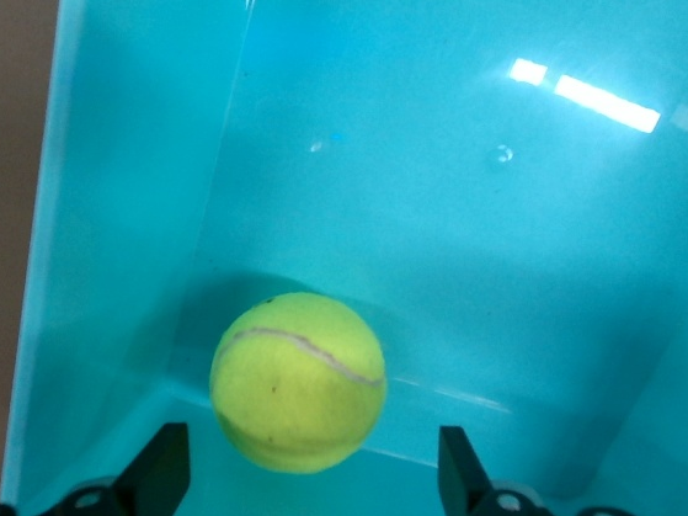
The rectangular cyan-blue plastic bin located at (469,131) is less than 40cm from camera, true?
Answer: Yes
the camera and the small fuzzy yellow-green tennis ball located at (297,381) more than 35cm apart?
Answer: No
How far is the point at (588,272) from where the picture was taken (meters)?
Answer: It's 0.204m away.
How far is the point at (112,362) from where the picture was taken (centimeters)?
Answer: I'd estimate 15.6cm.
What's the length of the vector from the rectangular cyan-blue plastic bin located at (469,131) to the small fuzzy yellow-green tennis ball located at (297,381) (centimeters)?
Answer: approx 11.6cm
